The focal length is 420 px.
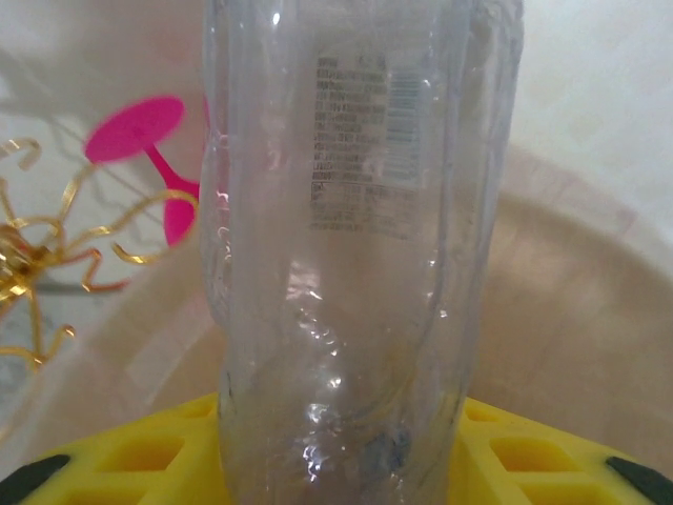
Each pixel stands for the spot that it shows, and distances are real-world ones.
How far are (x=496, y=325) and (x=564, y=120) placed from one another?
6.33 inches

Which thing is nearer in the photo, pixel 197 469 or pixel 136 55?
pixel 197 469

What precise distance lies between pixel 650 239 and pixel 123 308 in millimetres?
221

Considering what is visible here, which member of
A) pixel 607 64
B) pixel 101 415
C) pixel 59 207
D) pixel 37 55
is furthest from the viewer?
pixel 59 207

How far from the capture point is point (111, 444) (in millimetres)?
68

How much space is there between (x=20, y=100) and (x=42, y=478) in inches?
16.48

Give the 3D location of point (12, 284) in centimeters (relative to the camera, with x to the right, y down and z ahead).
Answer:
(-19.4, 1.7, 24.5)

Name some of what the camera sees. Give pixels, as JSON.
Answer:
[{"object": "clear bottle", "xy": [358, 262]}]

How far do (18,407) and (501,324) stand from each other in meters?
0.24

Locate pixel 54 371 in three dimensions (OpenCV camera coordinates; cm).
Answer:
(-11.9, 4.9, 17.2)

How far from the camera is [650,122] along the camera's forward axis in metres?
0.29

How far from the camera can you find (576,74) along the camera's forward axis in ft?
0.88

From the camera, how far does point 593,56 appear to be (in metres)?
0.26

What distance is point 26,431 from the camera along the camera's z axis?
6.36 inches

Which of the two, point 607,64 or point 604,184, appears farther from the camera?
point 604,184

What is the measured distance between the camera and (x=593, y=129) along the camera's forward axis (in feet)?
0.98

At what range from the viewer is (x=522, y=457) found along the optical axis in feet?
0.23

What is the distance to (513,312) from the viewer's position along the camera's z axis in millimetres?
233
